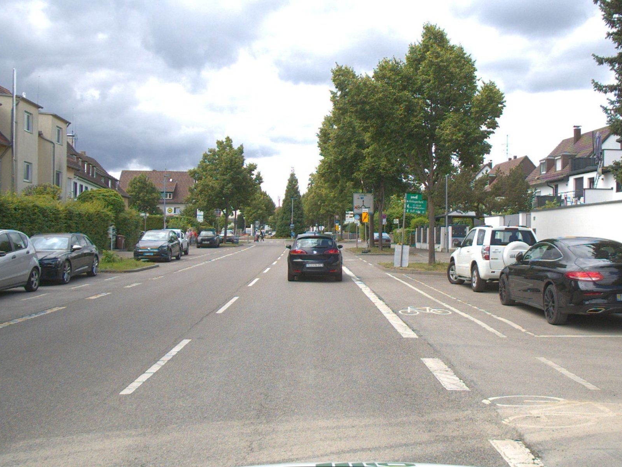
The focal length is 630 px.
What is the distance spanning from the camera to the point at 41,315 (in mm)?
11880

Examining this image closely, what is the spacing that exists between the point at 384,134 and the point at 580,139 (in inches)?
1822

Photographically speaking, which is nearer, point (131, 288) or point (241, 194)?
point (131, 288)

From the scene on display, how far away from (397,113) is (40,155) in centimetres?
2649

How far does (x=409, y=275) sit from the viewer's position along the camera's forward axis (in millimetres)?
22178

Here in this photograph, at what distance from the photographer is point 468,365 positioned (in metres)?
7.26

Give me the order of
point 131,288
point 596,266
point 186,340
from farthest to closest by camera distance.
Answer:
1. point 131,288
2. point 596,266
3. point 186,340

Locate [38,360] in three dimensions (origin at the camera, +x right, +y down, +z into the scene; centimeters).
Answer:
(-327, 145, 766)

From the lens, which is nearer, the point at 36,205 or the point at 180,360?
the point at 180,360

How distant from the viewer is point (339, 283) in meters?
18.9

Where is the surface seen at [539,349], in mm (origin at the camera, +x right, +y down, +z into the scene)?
(3029, 1462, 8234)

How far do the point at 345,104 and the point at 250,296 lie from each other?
37.6 feet

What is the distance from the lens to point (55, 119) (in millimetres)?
41188

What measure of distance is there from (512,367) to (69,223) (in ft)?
94.1

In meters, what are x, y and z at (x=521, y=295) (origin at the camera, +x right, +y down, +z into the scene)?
(4.21, 1.18, 12.43)

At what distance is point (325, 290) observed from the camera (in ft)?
54.4

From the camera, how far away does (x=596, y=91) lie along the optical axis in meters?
20.5

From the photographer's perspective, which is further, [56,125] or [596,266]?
[56,125]

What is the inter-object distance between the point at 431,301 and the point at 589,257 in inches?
179

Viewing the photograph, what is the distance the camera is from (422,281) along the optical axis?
63.3ft

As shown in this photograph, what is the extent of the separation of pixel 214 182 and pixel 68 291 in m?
51.8

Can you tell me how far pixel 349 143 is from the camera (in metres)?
42.6

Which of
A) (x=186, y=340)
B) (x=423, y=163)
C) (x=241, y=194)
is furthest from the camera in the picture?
(x=241, y=194)
